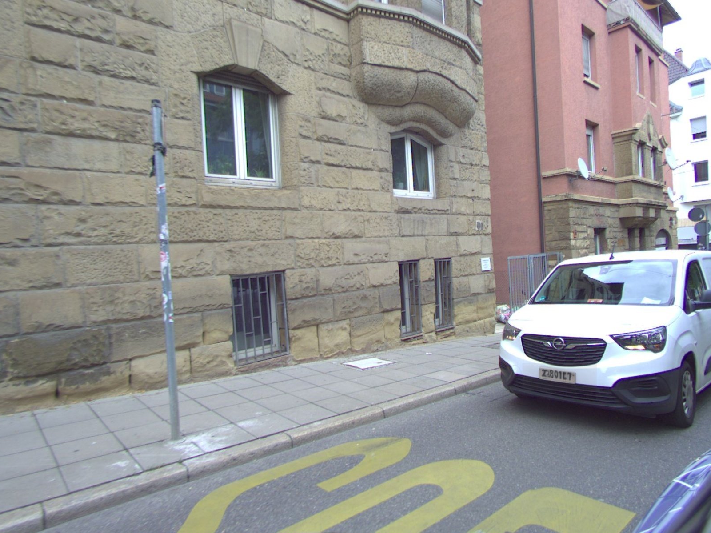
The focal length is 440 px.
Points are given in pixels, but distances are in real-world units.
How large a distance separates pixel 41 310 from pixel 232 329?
2494mm

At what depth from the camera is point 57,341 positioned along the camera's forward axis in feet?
15.8

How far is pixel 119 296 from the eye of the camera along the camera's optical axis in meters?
5.26

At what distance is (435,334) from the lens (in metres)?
9.57

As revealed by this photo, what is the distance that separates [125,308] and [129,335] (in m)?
0.33

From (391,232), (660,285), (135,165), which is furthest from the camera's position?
(391,232)

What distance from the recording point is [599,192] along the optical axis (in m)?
16.4

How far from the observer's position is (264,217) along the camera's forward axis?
6.73 meters

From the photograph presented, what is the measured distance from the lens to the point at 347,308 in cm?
777

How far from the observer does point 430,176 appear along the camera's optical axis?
33.1ft

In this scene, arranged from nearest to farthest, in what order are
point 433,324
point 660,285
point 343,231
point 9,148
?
point 9,148
point 660,285
point 343,231
point 433,324

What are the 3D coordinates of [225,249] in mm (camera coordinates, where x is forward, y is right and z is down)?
(6216, -1869, -227)

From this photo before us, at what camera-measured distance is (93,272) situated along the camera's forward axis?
5.07m

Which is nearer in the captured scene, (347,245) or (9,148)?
(9,148)

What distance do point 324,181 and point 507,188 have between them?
10.6m

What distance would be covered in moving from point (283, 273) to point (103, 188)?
2829mm

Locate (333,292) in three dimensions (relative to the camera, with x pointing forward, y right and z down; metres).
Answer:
(7.65, -0.40, 0.44)

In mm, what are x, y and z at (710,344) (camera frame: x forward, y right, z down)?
(5112, 3928, 837)

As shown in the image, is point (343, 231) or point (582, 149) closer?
point (343, 231)

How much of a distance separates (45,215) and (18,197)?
0.98ft

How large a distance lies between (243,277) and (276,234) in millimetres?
849

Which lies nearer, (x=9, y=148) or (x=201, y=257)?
(x=9, y=148)

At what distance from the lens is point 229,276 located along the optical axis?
6285mm
